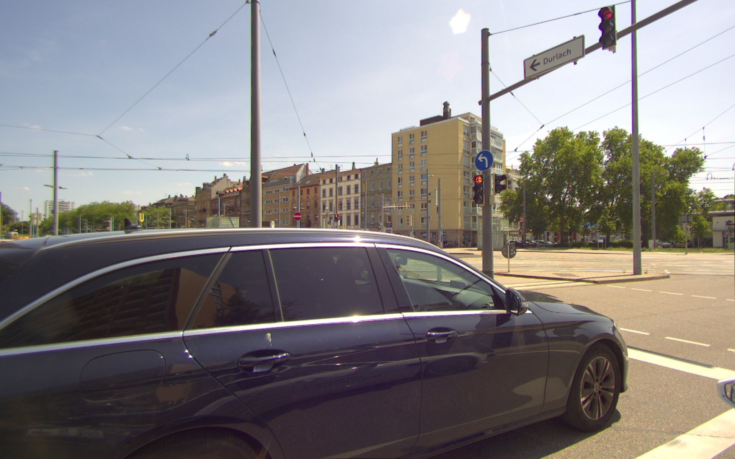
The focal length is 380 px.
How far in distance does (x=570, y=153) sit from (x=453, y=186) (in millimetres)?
19264

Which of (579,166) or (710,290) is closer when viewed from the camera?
(710,290)

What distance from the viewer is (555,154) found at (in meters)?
59.2

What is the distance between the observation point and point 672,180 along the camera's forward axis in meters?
60.7

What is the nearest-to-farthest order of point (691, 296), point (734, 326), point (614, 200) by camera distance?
point (734, 326) < point (691, 296) < point (614, 200)

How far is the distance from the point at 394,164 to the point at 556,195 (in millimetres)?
30932

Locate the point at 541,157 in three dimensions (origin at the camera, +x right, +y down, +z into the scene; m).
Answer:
(32.17, -13.48, 70.90)

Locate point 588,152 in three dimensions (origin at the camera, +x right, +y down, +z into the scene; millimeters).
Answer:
(33766, -11907, 58448)

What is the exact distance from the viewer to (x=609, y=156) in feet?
213

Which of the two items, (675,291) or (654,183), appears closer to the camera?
(675,291)

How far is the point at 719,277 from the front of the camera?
13.5 meters

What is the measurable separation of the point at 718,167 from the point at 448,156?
159ft

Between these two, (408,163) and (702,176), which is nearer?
(702,176)

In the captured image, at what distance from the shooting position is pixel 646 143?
229 ft

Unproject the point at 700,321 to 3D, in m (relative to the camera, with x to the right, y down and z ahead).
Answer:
(5.77, 1.50, 6.58)

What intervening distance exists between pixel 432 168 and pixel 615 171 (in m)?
30.5

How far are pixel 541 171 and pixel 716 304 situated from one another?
65.5m

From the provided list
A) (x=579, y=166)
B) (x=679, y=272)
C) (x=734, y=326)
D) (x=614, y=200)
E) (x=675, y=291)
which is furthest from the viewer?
(x=614, y=200)

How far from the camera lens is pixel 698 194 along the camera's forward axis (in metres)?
64.5

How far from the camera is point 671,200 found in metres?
64.4

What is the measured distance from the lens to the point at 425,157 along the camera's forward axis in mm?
72693

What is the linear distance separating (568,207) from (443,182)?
22668 millimetres

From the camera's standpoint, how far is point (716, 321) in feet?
21.6
